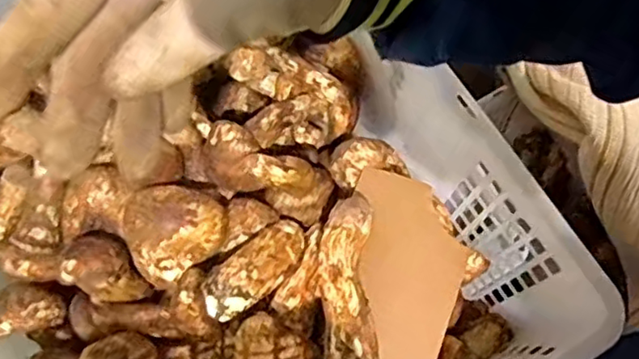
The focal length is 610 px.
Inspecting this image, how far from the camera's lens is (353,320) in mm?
351

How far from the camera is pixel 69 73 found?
8.14 inches

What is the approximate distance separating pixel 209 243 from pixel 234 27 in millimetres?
211

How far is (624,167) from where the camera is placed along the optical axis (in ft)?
1.703

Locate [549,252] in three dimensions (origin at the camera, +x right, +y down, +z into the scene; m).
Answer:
(0.138, 0.044, 0.365)

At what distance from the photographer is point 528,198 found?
1.184ft

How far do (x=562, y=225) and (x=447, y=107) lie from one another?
9.7 cm

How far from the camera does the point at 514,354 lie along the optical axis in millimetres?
382

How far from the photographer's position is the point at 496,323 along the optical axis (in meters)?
0.423

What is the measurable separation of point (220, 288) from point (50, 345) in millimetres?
128

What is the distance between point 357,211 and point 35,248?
21.6cm

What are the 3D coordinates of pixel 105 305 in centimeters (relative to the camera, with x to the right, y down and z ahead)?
(-14.2, 8.3, 40.3)

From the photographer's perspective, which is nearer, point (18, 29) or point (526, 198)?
point (18, 29)

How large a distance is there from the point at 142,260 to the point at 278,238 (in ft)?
0.287

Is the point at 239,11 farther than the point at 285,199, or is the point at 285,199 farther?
the point at 285,199

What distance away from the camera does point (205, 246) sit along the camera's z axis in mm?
386

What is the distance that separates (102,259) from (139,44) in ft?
0.712

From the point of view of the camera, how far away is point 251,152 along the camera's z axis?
15.73 inches

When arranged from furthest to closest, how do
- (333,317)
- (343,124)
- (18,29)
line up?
1. (343,124)
2. (333,317)
3. (18,29)

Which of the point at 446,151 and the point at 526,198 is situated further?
the point at 446,151

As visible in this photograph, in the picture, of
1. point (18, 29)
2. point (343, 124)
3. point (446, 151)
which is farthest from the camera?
point (343, 124)

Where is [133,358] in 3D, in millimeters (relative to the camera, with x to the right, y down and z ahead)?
(-113, 109, 370)

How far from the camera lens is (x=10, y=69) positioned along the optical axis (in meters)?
0.192
